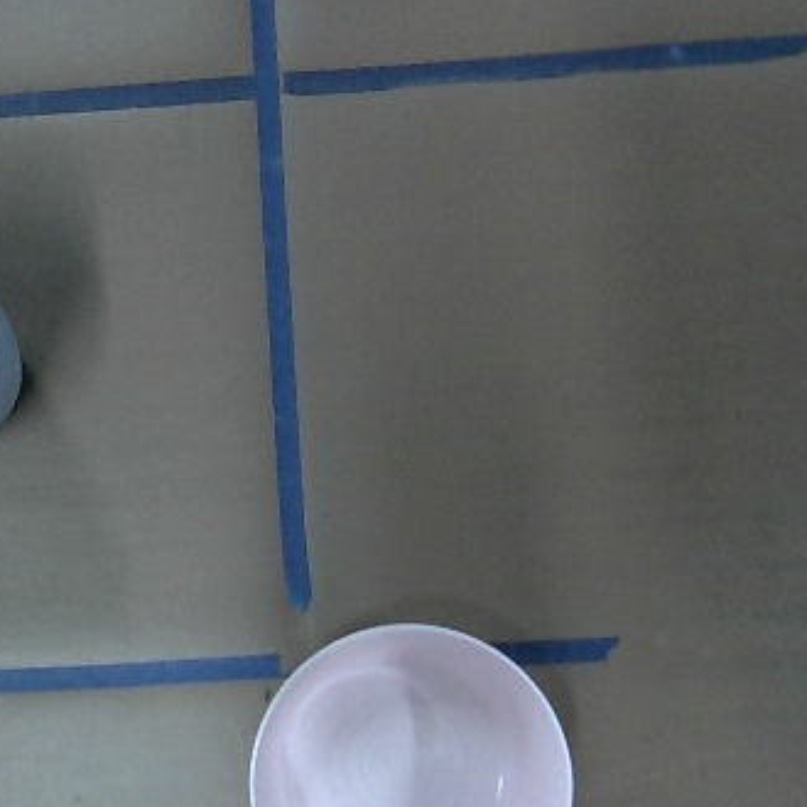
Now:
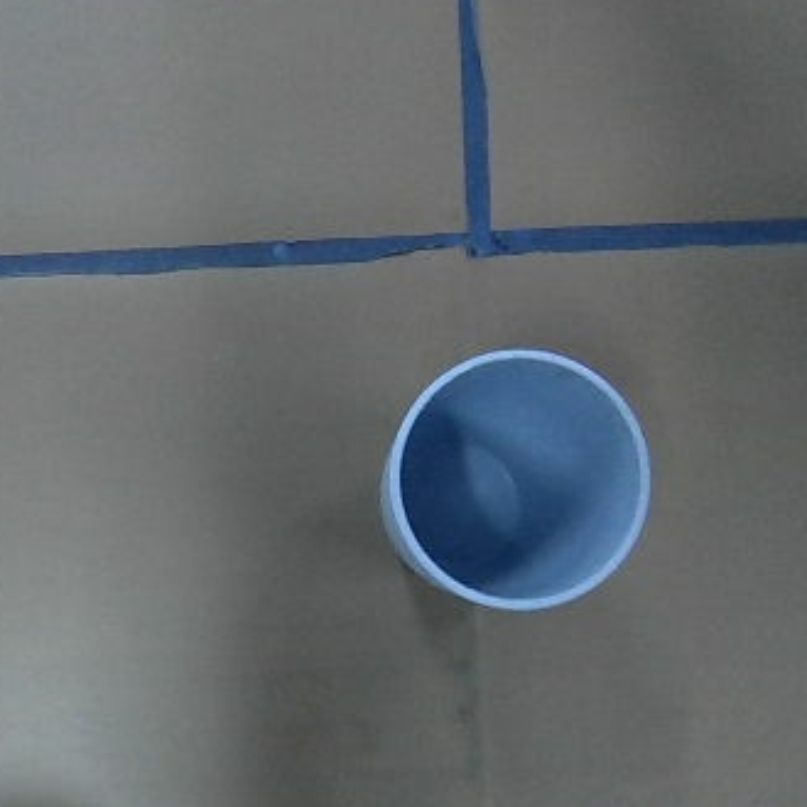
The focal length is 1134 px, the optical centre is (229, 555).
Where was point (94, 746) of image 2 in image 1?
[499, 542]
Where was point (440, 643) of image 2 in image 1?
out of view
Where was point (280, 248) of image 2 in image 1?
[676, 50]
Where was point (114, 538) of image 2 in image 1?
[515, 339]
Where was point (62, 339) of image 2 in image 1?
[462, 146]
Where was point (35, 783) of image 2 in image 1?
[442, 578]
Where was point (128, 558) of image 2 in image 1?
[530, 358]
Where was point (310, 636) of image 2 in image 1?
[711, 432]
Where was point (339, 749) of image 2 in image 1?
[741, 541]
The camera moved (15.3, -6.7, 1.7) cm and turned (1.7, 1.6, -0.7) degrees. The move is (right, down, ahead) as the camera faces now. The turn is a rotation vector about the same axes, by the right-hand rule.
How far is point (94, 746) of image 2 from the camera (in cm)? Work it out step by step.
In image 1: (499, 542)
Lens distortion: small
With the camera's turn undone = (499, 542) rotated by (-1.7, -1.6, 0.7) degrees = (466, 579)
Shift in x = 466 - 94 = 372 px
Pixels from centre = 466 - 229 = 237 px
Depth = (focal length * move right - pixels from centre * move ahead) / shift = (1134 * 15.3 - 237 * 1.7) / 372 = (17350.2 - 402.9) / 372 = 16947.3 / 372 = 45.6 cm
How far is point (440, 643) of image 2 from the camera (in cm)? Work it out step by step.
In image 1: out of view, so can't triangulate
Depth: about 45.5 cm
